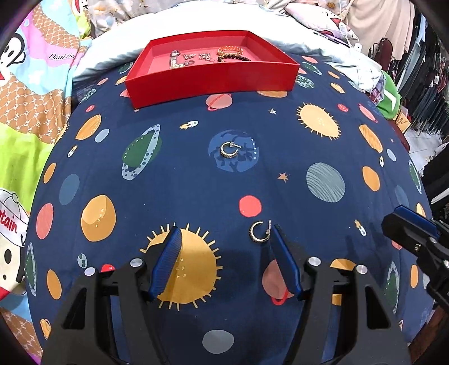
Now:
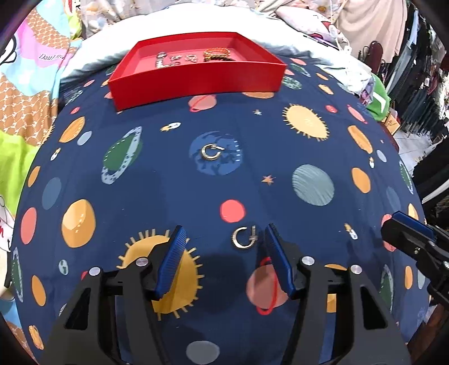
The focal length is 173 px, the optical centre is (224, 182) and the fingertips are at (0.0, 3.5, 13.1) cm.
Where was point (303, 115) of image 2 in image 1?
[316, 114]
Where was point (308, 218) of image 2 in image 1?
[321, 214]
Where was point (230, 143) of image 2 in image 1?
[247, 142]
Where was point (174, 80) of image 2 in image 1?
[190, 79]
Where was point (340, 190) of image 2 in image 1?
[350, 188]
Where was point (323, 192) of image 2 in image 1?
[335, 189]
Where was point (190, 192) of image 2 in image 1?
[209, 188]
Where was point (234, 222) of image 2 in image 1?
[251, 217]
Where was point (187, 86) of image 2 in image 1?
[202, 85]
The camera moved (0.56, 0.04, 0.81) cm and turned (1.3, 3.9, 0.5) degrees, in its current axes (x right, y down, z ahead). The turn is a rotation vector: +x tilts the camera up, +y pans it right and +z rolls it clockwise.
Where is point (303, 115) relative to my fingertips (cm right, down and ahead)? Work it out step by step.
In image 1: (316, 114)
Lens distortion: too large to triangulate
Depth by eye ≈ 20.9 cm
Right of the camera ≈ 10.9 cm
Down from the camera ≈ -9.3 cm
Offset = (right, down, depth) - fingertips = (10.9, -9.3, 20.9) - (0.0, 3.5, 13.1) = (10.9, -12.8, 7.8) cm
Is that point where the fingertips would close? no
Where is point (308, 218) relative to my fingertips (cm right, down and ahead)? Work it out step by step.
In image 1: (321, 214)
Lens distortion: too large to triangulate
Depth by eye ≈ 13.8 cm
Right of the camera ≈ 7.5 cm
Down from the camera ≈ 3.2 cm
Offset = (right, down, depth) - fingertips = (7.5, 3.2, 13.8) - (0.0, 3.5, 13.1) = (7.5, -0.3, 0.7) cm
Is that point where the fingertips would close? no
